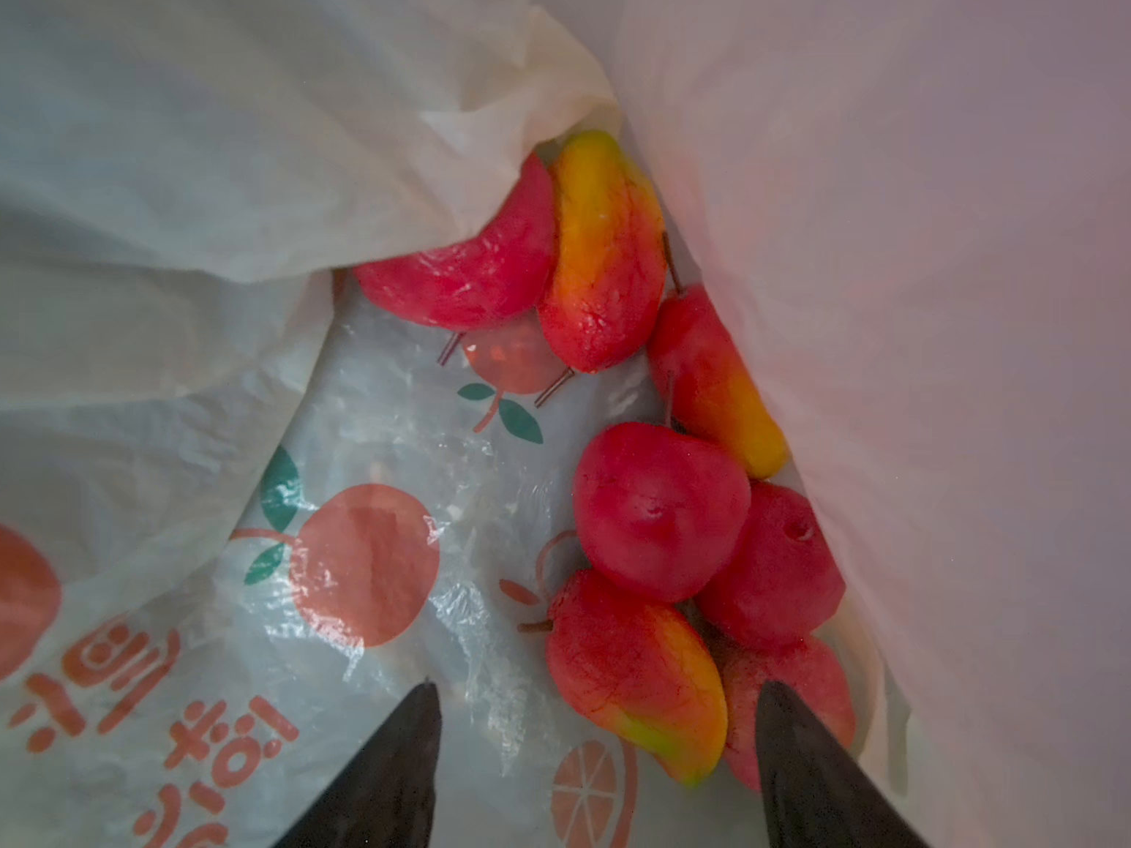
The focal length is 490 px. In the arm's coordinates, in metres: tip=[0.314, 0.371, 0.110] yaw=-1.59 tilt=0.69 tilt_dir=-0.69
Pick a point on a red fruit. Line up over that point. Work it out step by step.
Red fruit: at (660, 492)
Going straight down, the gripper lands at: (491, 590)
Offset right in the image ≈ 0.040 m
Offset up in the image ≈ 0.033 m
Image right, in the arm's axes = (cos(yaw), sin(yaw)) = (cos(-1.59), sin(-1.59)) = (-0.019, -1.000)
Image up, in the arm's axes = (-sin(yaw), cos(yaw)) = (1.000, -0.019)
Move = offset right · image right + offset up · image up = 0.040 · (-0.019, -1.000) + 0.033 · (1.000, -0.019) = (0.032, -0.041) m
Target = tip + move = (0.314, 0.371) + (0.032, -0.041) = (0.346, 0.330) m
Length of the move = √(0.032² + (-0.041)²) = 0.052 m
Already lined up (within 0.02 m)? 0.052 ≥ 0.02, so no
